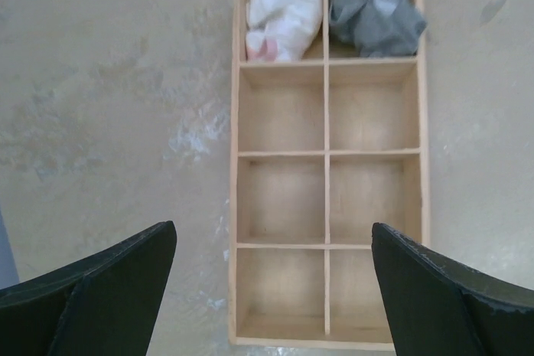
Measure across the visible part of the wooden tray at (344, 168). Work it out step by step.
Real size ≈ 15.9 cm
Edge pixels: (230, 167), (427, 170)
Apparent size = sqrt((427 - 230)^2 + (170 - 167)^2) = 197 px
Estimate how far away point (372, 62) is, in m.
0.270
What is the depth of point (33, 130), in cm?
35.1
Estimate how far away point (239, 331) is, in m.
0.273
